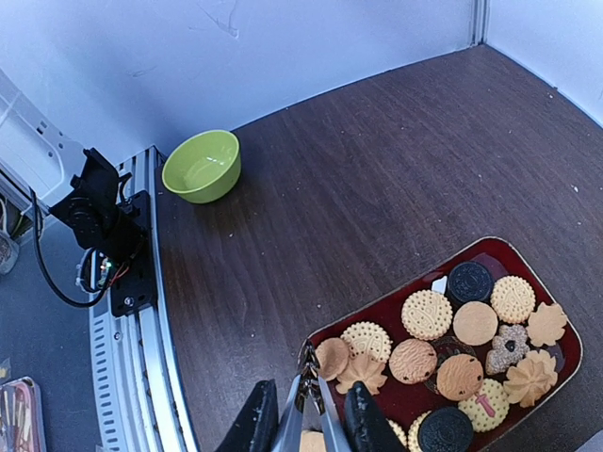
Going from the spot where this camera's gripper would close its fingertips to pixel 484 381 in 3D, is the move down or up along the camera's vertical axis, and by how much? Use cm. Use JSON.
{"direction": "down", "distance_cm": 8.3}

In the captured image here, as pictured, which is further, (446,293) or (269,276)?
(269,276)

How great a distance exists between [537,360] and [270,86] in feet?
1.835

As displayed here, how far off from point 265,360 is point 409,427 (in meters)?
0.149

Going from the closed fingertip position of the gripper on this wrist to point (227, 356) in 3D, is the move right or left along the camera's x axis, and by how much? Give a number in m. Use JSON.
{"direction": "left", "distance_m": 0.081}

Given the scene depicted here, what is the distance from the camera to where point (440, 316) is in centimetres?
26.4

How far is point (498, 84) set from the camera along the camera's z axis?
17.71 inches

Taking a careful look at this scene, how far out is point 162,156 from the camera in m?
0.549

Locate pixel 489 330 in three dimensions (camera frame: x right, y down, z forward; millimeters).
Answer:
(167, 98, 247)

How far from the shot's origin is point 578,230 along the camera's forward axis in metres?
0.283

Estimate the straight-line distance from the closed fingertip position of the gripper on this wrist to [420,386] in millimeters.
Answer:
200

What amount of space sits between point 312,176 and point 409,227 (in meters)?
0.142

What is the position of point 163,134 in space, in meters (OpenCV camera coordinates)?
(-0.259, -0.162, 0.527)

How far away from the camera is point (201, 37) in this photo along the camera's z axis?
42.4 centimetres

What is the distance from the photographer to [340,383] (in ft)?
0.816

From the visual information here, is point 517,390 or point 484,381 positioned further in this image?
point 484,381

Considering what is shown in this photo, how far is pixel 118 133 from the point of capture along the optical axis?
48.9 cm

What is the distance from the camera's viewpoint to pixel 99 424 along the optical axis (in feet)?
0.879

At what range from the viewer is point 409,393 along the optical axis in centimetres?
24.2

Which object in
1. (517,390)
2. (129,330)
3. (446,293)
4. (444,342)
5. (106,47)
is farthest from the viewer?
(106,47)

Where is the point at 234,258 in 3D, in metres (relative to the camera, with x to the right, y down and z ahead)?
(-0.083, 0.041, 0.363)

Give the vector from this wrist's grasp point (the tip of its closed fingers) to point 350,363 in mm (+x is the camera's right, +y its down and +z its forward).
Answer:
(36, 64, 159)

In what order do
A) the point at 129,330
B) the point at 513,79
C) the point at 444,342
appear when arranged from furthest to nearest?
the point at 513,79 > the point at 129,330 > the point at 444,342

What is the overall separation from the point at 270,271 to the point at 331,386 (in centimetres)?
14.1

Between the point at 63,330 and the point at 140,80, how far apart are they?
15.94 inches

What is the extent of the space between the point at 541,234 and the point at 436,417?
0.232 metres

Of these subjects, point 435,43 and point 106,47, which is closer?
point 106,47
